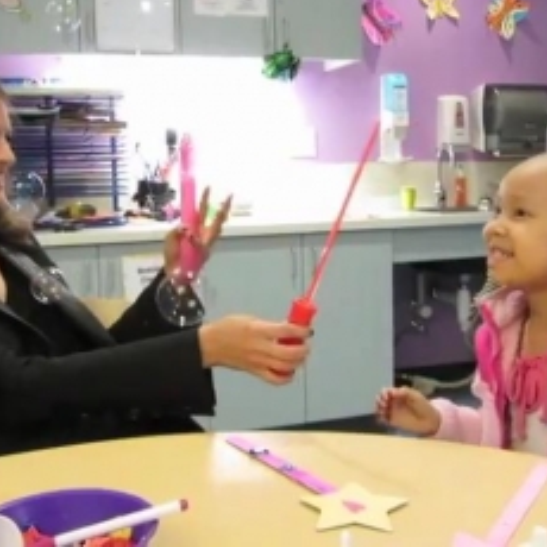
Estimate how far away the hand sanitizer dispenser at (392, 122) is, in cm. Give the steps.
Opposite edges: (395, 72), (394, 162)
Actual size ≈ 39.3 cm
Apparent size = √((395 - 394)² + (162 - 72)²) = 90 px
Focal length ≈ 870 px
Distance = focal length × actual size / apparent size = 870 × 39.3 / 90 = 379.9 cm
